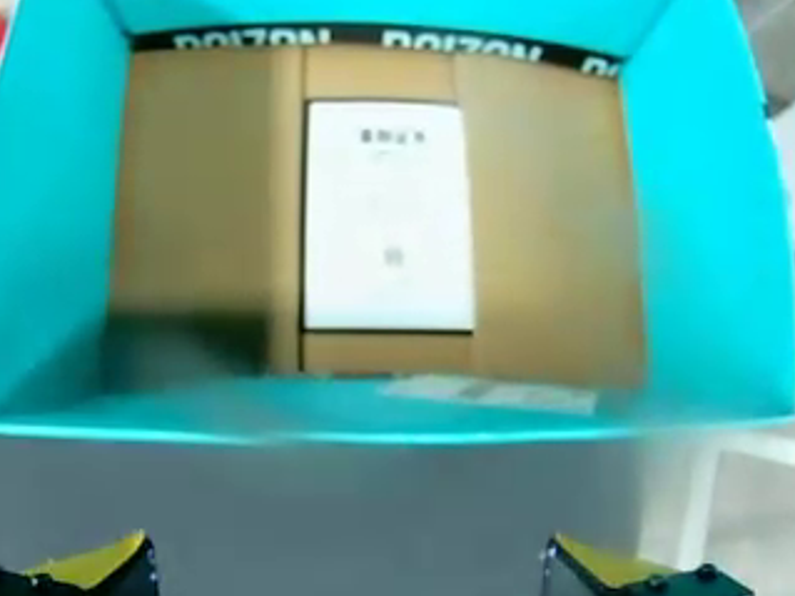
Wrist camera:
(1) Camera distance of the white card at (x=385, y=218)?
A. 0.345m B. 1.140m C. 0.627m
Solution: A.
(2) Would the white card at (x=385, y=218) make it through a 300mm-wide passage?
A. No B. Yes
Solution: B.
